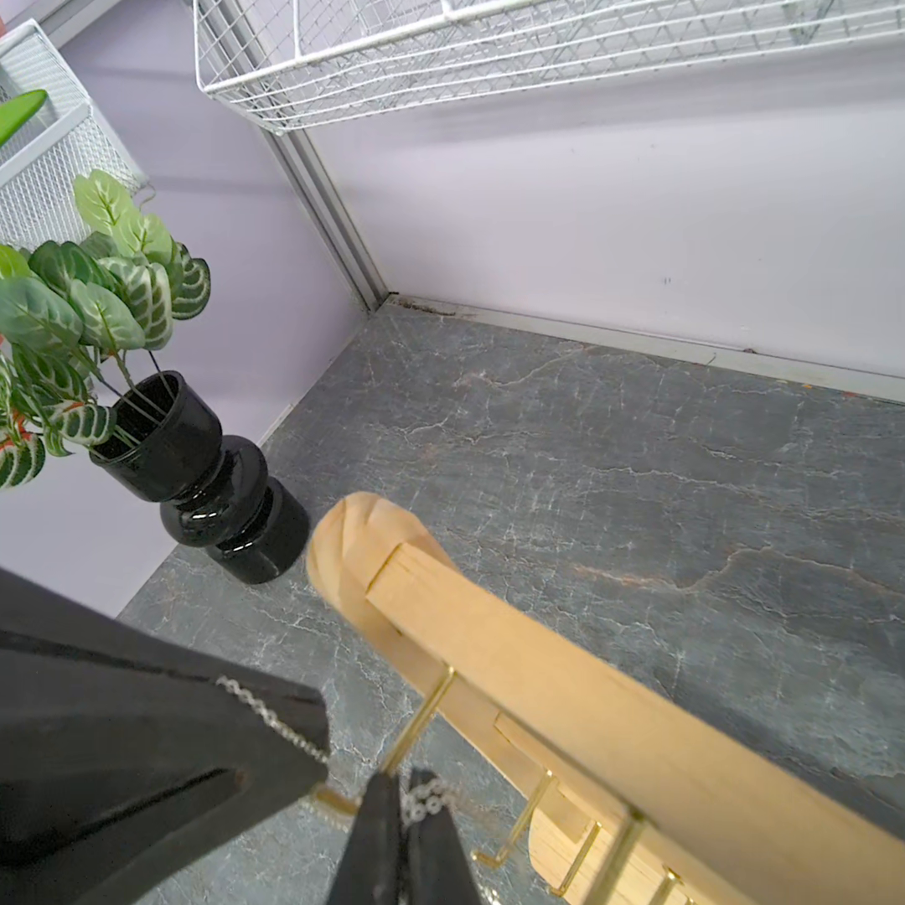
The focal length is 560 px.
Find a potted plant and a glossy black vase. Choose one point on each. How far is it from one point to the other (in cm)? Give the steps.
Potted plant: pixel (20, 329), depth ≈ 36.4 cm
Glossy black vase: pixel (227, 511), depth ≈ 47.1 cm
Difference in the image plane ≈ 15.3 cm
Depth difference = 47.1 − 36.4 = 10.7 cm
Distance = √(difference in the image plane² + depth difference²) = √(15.3² + 10.7²) = 18.7 cm
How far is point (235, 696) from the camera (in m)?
0.097
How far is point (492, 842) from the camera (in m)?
0.330
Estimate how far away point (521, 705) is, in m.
0.095
